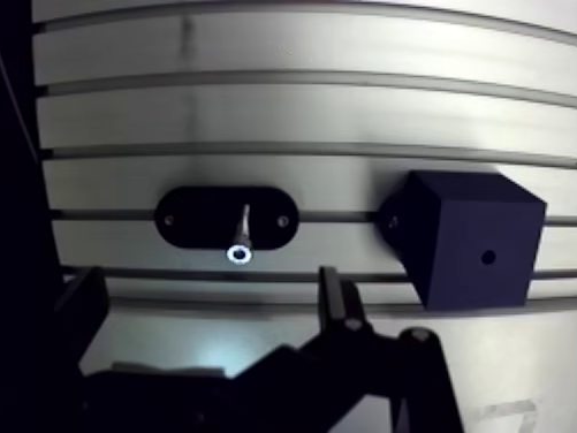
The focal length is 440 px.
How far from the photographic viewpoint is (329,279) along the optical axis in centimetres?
15.4

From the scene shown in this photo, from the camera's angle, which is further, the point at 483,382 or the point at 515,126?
the point at 483,382

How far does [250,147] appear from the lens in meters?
0.31

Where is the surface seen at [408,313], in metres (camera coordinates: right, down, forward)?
(0.097, 0.078, 0.342)

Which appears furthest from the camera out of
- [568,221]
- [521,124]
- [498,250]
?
[568,221]

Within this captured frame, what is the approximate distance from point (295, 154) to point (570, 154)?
0.22 meters

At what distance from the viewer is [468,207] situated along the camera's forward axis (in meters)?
0.24

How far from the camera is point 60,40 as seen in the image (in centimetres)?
27.6

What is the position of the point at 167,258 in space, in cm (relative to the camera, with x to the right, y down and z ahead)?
(-9.4, 3.2, 33.4)

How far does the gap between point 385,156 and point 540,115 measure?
12.9cm

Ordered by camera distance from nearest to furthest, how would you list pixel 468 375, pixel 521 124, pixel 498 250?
pixel 498 250
pixel 521 124
pixel 468 375

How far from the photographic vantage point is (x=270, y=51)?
0.28 m

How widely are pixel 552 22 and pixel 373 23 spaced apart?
0.465ft

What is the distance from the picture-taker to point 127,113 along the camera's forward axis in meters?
0.30

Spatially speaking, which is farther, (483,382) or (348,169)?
(483,382)

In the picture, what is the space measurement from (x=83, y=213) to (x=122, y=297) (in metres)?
0.08

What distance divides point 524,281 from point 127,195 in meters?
0.29

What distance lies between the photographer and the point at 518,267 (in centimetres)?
25.7

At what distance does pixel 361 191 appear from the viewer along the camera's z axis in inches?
12.41

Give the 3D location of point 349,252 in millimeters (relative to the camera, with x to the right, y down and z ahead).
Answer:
(46, 27, 330)

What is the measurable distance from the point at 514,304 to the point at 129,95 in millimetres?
303

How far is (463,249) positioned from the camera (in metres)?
0.25
